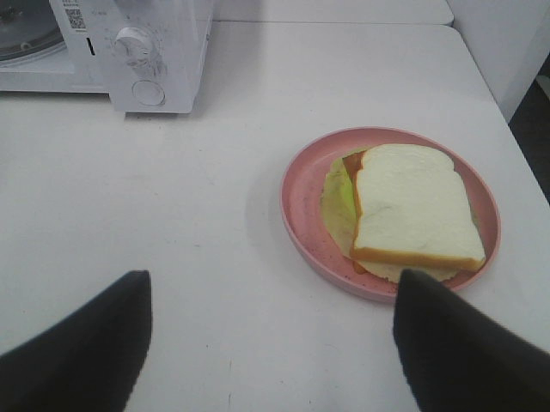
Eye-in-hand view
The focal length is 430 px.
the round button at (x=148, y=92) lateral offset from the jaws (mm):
left by 138
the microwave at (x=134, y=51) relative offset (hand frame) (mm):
left by 134, then up by 47, then forward by 360
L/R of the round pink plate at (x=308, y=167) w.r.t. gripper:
right
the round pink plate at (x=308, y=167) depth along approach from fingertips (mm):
343
